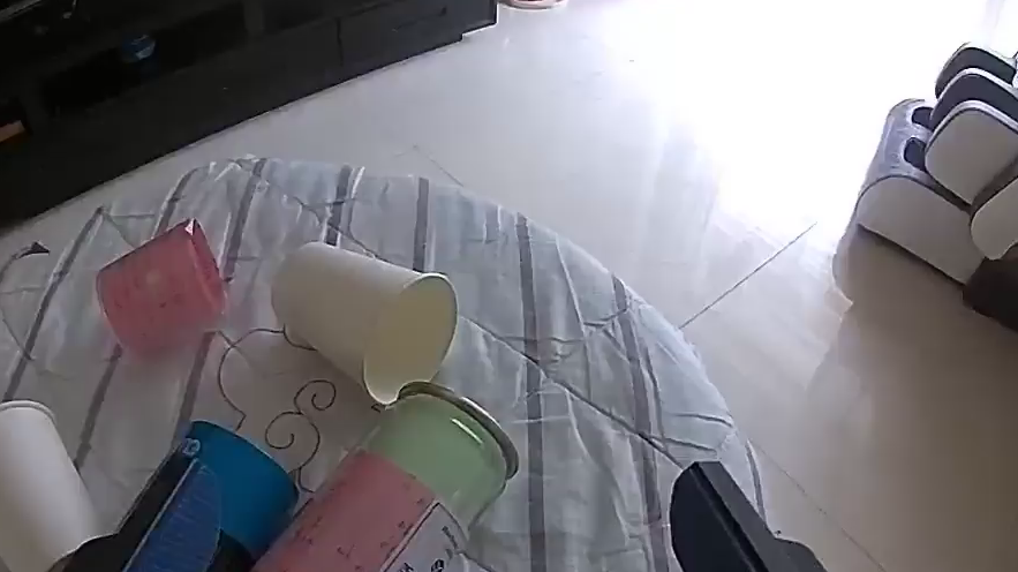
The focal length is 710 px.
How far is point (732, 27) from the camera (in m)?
2.214
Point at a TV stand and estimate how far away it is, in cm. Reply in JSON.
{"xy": [98, 82], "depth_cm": 153.6}
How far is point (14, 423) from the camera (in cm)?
30.0
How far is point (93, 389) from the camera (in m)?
0.387
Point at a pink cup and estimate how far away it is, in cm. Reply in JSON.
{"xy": [163, 295], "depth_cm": 37.7}
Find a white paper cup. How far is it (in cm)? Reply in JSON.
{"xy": [374, 316], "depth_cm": 34.0}
